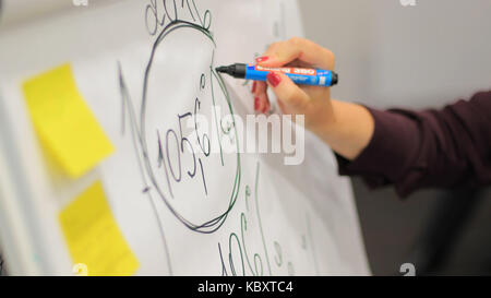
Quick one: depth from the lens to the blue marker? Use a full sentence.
From the lens, the blue marker is about 636 millimeters away.
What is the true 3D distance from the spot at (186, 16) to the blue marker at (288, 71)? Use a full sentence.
Measured in 3D, the distance from the spot at (186, 16) to the blue marker at (288, 71) is 146 millimeters.
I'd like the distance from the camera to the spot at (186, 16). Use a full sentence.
The range from the camera to the spot at (186, 16) is 547 millimeters.
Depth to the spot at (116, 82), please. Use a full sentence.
In this image, the depth of the spot at (116, 82) is roughly 466 millimeters.
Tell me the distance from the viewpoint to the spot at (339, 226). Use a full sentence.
The distance from the camera to the spot at (339, 226) is 858 millimeters.
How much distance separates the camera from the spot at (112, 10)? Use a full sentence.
The camera is separated from the spot at (112, 10) by 470 millimeters.
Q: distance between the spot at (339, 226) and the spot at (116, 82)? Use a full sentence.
Going straight from the spot at (339, 226) to the spot at (116, 82) covers 500 millimeters.
